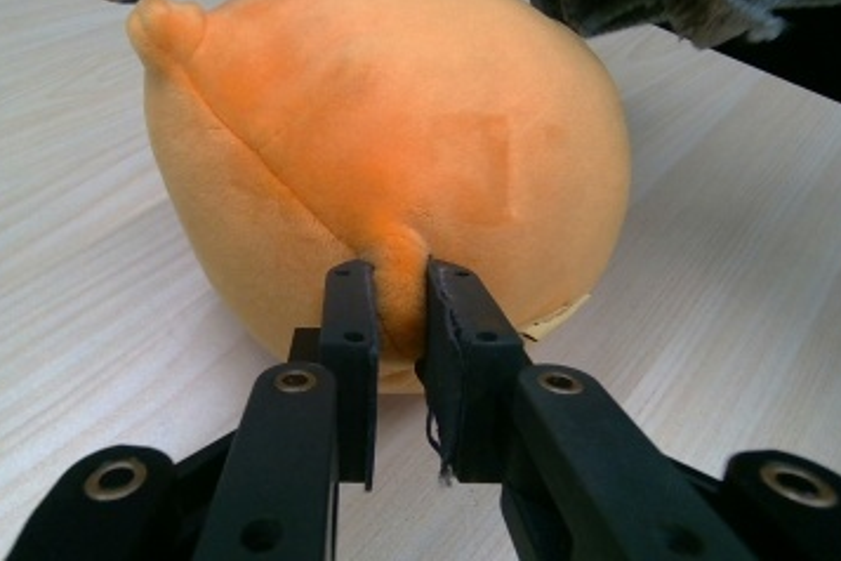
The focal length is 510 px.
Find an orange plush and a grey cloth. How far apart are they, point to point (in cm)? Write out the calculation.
Orange plush: at (385, 130), depth ≈ 10.1 cm
Grey cloth: at (707, 20), depth ≈ 16.7 cm
Offset in the image plane ≈ 12.5 cm
Depth offset = 16.7 - 10.1 = 6.6 cm
Total distance = √(offset in the image plane² + depth offset²) = √(12.5² + 6.6²) = 14.1 cm
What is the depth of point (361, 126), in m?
0.100
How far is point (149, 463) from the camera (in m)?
0.061
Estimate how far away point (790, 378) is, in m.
0.186
